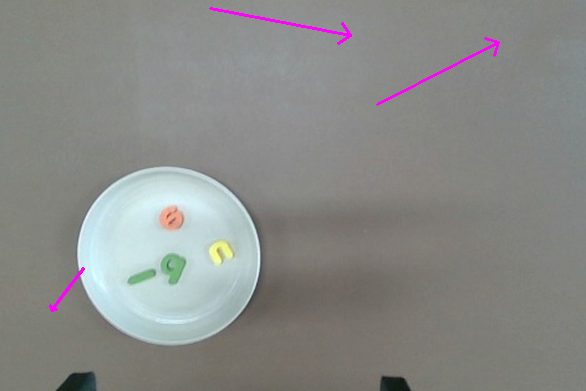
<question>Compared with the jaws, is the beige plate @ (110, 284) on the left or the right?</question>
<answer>left</answer>
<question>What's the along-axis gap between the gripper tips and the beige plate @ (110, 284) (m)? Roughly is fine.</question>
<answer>~0.38 m</answer>
